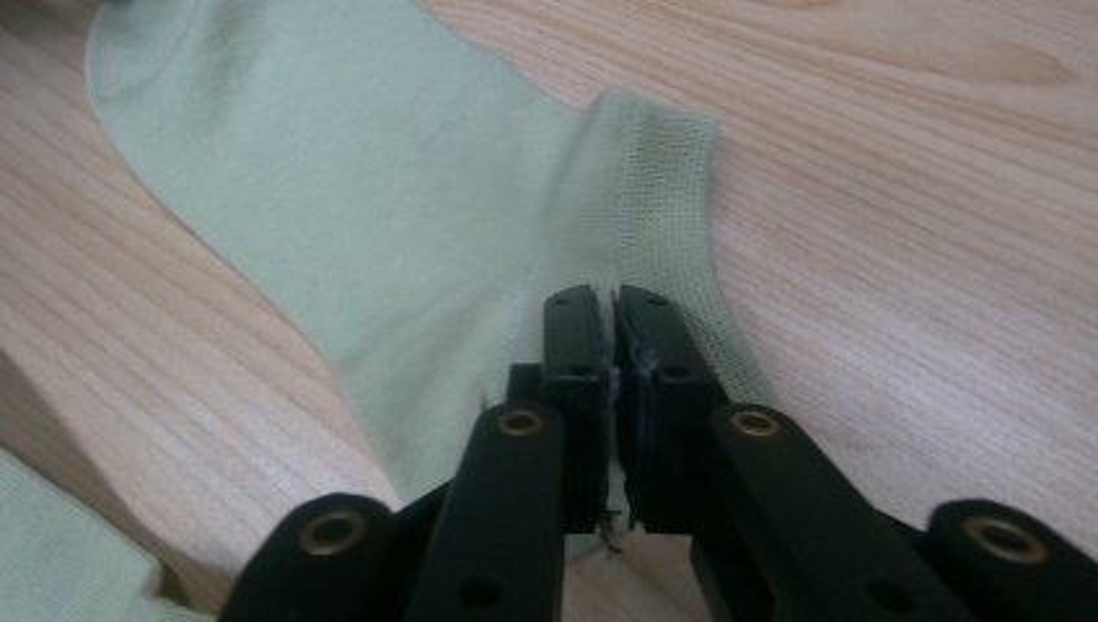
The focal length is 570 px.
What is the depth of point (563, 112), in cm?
13.2
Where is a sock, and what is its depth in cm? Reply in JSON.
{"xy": [413, 195], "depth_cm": 11.4}
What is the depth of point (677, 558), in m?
0.102
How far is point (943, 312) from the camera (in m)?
0.111
